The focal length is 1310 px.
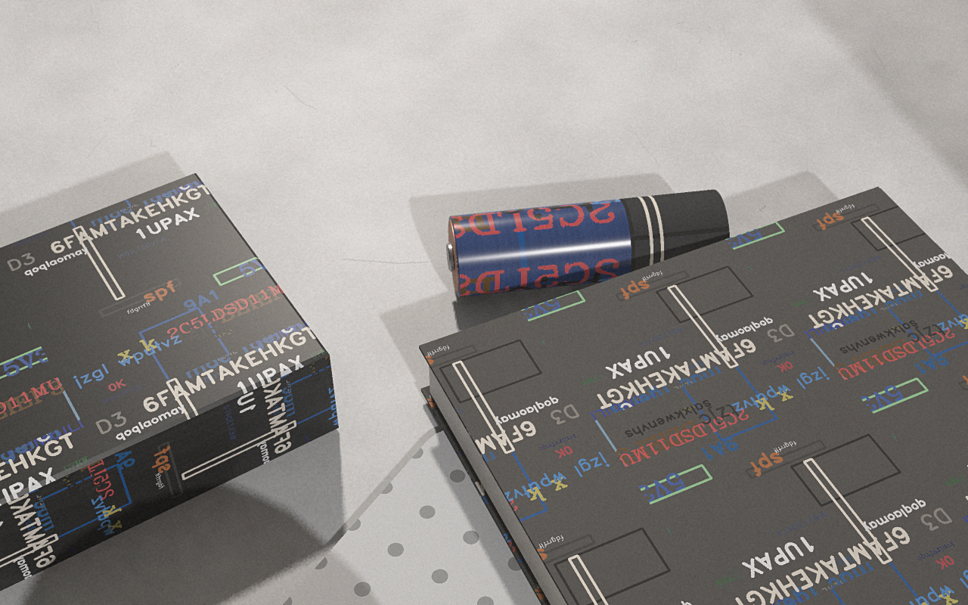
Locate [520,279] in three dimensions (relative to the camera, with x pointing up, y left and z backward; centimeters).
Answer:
(0.6, -0.9, -33.0)

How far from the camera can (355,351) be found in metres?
0.327

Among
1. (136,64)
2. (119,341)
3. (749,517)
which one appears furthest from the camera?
(136,64)

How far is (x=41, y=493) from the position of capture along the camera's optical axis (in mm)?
268

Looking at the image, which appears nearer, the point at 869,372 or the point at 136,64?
the point at 869,372

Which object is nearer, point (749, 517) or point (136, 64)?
point (749, 517)

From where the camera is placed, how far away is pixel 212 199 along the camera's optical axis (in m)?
0.324

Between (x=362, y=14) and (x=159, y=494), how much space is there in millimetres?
196

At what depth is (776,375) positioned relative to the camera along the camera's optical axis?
0.298m

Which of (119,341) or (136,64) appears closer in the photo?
(119,341)

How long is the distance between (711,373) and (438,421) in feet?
0.212

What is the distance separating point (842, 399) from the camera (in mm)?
293

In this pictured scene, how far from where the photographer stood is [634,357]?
11.87 inches

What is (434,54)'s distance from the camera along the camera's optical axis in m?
0.411

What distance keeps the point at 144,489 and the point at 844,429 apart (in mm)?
153

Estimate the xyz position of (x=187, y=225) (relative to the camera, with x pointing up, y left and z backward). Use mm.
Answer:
(19, 72, -318)

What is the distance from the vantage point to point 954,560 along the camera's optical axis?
265 millimetres

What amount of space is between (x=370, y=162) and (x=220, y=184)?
0.140 feet

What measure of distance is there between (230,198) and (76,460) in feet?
0.376

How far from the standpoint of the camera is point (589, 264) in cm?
33.0

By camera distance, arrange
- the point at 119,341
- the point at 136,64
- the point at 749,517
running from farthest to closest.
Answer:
the point at 136,64, the point at 119,341, the point at 749,517

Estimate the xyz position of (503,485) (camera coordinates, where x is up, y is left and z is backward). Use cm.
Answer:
(-3.9, -0.4, -27.7)

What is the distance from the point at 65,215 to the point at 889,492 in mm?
227
